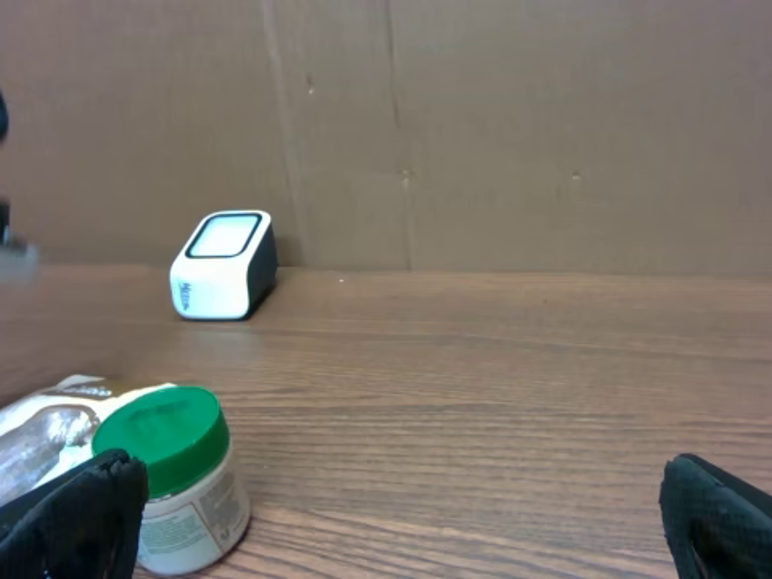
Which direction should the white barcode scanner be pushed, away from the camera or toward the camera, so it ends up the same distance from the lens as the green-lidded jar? toward the camera
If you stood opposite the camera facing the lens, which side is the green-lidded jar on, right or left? right
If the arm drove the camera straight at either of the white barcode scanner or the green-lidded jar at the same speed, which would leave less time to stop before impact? the green-lidded jar
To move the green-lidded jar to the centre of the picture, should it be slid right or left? right
